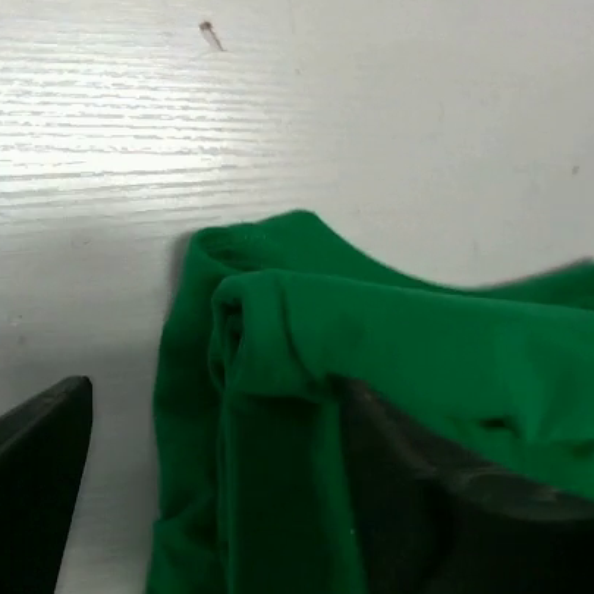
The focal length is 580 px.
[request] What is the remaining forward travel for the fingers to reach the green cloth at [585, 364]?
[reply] I'd say 2.8 centimeters.
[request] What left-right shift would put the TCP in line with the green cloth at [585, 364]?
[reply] Roughly 12.0 centimeters right.
